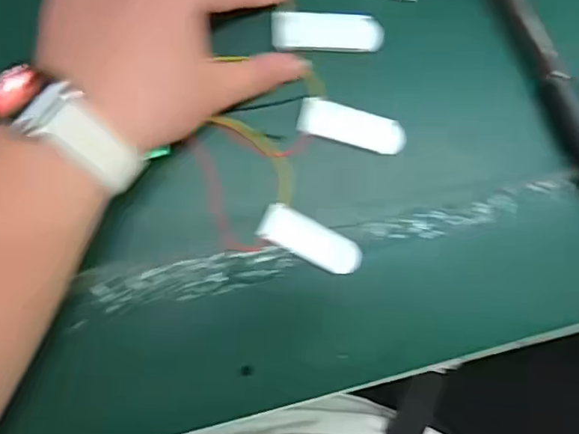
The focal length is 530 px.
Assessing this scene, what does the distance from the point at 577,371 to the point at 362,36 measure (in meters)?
0.307

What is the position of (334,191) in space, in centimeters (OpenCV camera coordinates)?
(2.6, -1.4, 31.0)

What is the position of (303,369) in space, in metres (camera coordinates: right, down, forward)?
(0.009, 0.096, 0.326)

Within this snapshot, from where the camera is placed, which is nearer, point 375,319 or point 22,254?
point 22,254

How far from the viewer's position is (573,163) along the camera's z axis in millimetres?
324

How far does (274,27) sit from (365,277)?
0.163 m

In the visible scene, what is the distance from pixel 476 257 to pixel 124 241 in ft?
0.718

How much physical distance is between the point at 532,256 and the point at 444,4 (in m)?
0.166

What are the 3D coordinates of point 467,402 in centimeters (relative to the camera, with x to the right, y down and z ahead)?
(15.2, 15.8, 43.5)

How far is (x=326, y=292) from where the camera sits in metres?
0.336

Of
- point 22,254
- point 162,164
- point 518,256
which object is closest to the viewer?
point 22,254

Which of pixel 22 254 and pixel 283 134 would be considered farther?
pixel 283 134

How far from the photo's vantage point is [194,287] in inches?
12.03

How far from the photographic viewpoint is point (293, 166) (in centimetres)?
30.8

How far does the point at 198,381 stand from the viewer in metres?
0.304

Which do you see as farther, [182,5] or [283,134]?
[283,134]

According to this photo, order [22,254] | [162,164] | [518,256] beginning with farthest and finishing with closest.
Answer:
[518,256]
[162,164]
[22,254]

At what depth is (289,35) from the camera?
31.0cm

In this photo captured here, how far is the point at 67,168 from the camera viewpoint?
0.237 metres

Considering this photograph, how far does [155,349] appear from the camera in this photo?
299 mm

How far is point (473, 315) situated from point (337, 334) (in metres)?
0.090

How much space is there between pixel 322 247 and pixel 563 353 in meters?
0.244

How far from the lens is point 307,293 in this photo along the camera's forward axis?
0.332 meters
